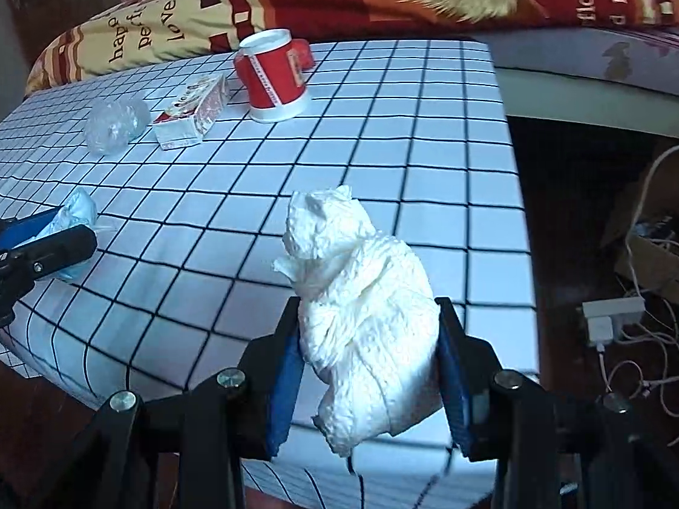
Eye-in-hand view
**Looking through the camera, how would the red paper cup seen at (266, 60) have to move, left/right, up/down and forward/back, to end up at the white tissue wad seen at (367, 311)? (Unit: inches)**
3.7 right, 6.6 down, 8.9 back

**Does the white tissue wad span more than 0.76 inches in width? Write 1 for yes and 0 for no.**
1

